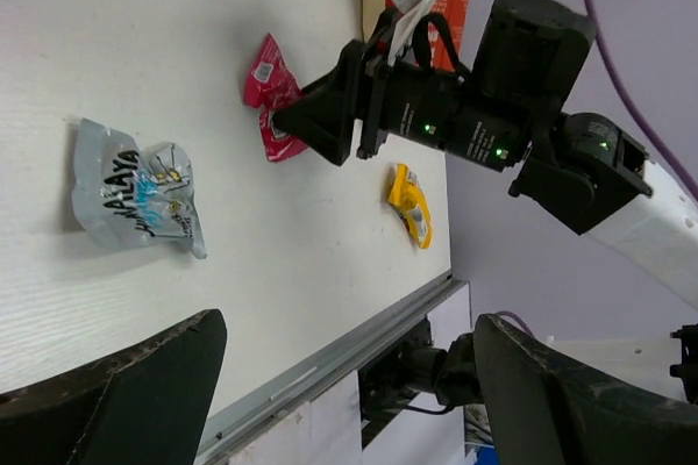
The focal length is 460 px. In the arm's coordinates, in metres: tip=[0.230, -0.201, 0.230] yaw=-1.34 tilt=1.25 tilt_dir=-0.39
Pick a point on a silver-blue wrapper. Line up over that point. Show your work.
Silver-blue wrapper: at (134, 198)
Going straight down, the gripper lands at: (30, 301)
Gap right in the picture ≈ 0.052 m
Gap up in the picture ≈ 0.065 m
Picture right, in the arm's axes = (cos(yaw), sin(yaw)) = (cos(-1.34), sin(-1.34)) = (0.229, -0.973)
Picture up, in the arm's axes = (-sin(yaw), cos(yaw)) = (0.973, 0.229)
Move = gap right × picture right + gap up × picture up = 0.052 × (0.229, -0.973) + 0.065 × (0.973, 0.229) = (0.075, -0.036) m
Goal = tip + move = (0.230, -0.201) + (0.075, -0.036) = (0.305, -0.237) m
Distance to move = √(0.075² + (-0.036)²) = 0.083 m
Lined up before moving (within 0.02 m)? 0.083 ≥ 0.02, so no
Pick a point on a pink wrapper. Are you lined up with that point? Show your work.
Pink wrapper: at (269, 104)
Going straight down, the gripper lands at: (30, 301)
Gap right in the picture ≈ 0.173 m
Gap up in the picture ≈ 0.162 m
Picture right, in the arm's axes = (cos(yaw), sin(yaw)) = (cos(-1.34), sin(-1.34)) = (0.229, -0.973)
Picture up, in the arm's axes = (-sin(yaw), cos(yaw)) = (0.973, 0.229)
Move = gap right × picture right + gap up × picture up = 0.173 × (0.229, -0.973) + 0.162 × (0.973, 0.229) = (0.197, -0.131) m
Goal = tip + move = (0.230, -0.201) + (0.197, -0.131) = (0.427, -0.332) m
Distance to move = √(0.197² + (-0.131)²) = 0.237 m
Lined up (within 0.02 m)? 0.237 ≥ 0.02, so no
